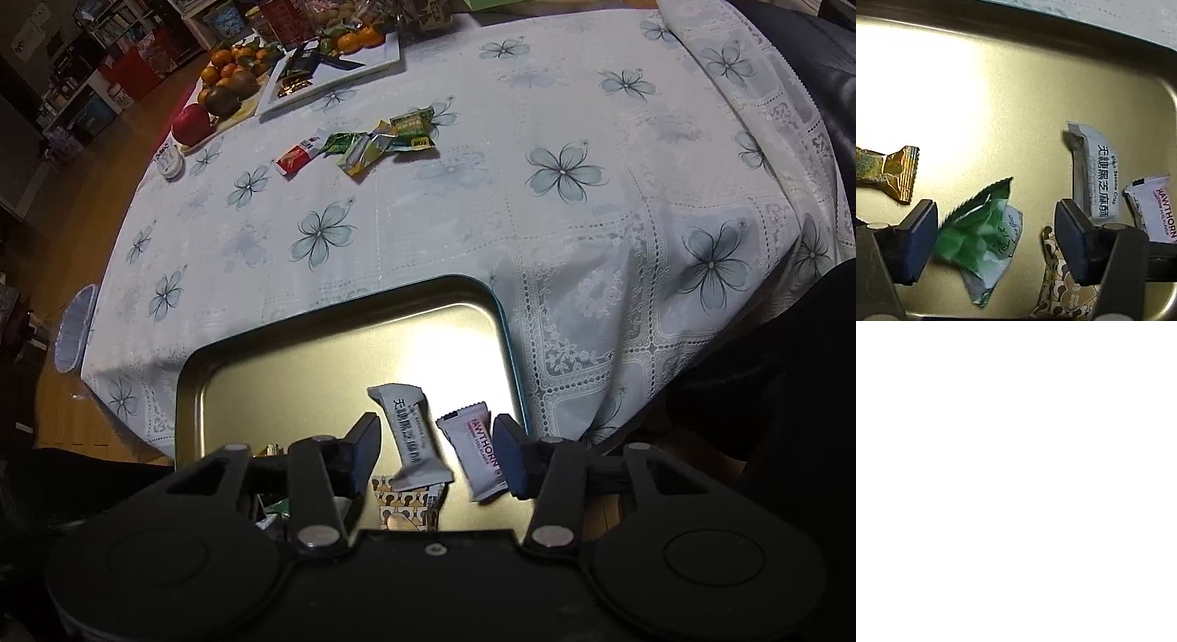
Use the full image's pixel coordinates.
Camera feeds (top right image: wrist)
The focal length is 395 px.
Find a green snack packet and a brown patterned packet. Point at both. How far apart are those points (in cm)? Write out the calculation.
Green snack packet: pixel (983, 243), depth ≈ 22.0 cm
Brown patterned packet: pixel (1059, 285), depth ≈ 22.1 cm
Difference across the image ≈ 5.4 cm
Depth difference = 22.1 − 22.0 = 0.1 cm
Total distance = √(difference across the image² + depth difference²) = √(5.4² + 0.1²) = 5.4 cm
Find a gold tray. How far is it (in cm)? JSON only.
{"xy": [901, 68], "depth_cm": 25.9}
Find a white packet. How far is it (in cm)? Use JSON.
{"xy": [1096, 174], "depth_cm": 24.3}
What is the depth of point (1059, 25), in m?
0.266
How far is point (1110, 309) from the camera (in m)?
0.065
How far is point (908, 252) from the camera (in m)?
0.107
